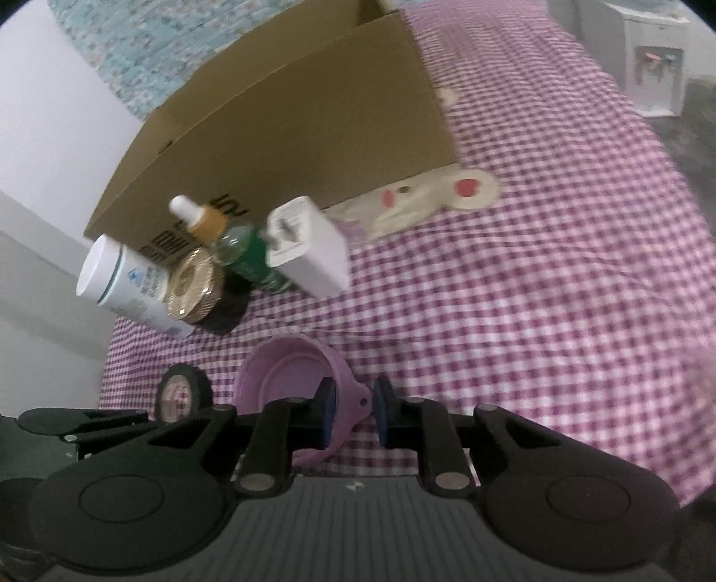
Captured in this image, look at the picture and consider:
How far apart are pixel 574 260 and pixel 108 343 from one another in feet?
4.455

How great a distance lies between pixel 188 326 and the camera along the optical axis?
0.254 meters

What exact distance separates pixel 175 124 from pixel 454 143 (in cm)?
36.4

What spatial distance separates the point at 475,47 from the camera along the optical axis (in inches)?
9.64

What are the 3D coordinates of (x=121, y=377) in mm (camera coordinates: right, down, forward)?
(-264, 83, 305)

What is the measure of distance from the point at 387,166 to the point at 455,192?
0.047 metres

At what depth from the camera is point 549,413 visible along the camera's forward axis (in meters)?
0.124

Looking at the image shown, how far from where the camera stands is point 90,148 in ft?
2.242

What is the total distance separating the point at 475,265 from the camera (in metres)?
0.167

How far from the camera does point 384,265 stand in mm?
196

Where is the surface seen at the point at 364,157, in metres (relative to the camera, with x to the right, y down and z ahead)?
(0.006, -0.093, 0.197)

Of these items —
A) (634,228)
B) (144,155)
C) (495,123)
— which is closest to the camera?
(634,228)

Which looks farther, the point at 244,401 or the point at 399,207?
the point at 399,207

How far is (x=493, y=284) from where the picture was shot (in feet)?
0.524

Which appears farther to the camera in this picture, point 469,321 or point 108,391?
point 108,391

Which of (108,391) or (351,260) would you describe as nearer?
(351,260)

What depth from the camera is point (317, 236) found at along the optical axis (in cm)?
17.9

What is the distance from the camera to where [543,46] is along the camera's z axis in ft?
0.670

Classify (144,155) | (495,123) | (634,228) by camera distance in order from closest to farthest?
1. (634,228)
2. (495,123)
3. (144,155)

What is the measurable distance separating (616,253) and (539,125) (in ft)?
0.356

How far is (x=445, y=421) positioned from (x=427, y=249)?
0.121 metres

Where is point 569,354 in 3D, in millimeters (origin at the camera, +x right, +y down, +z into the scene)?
(98, 23, 129)

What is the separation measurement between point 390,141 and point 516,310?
0.122 metres
